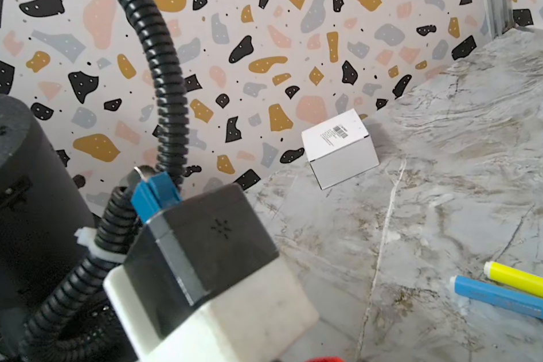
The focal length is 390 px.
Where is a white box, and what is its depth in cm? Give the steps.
Location: (339, 148)
Edges: (309, 162), (369, 135)
Size in the image = √((369 - 309)² + (162 - 135)²) = 66 px
Actual size ≈ 8.9 cm
Distance from the camera = focal length × actual size / size in the image = 390 × 8.9 / 66 = 52.6 cm
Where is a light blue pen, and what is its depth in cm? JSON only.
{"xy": [519, 302], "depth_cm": 32.0}
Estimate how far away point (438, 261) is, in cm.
39.3
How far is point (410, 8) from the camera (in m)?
0.700
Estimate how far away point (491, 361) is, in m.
0.306
